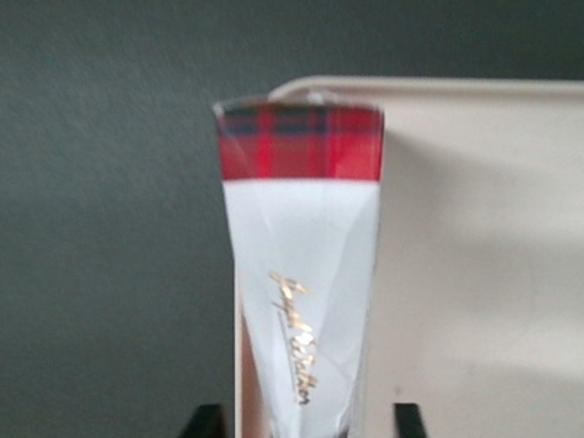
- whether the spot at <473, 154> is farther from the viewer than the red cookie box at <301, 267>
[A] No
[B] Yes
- [B] Yes
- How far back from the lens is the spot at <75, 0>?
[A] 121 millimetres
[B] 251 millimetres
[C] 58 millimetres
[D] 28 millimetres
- [B] 251 millimetres
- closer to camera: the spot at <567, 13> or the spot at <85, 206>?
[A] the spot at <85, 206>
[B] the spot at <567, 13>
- [B] the spot at <567, 13>
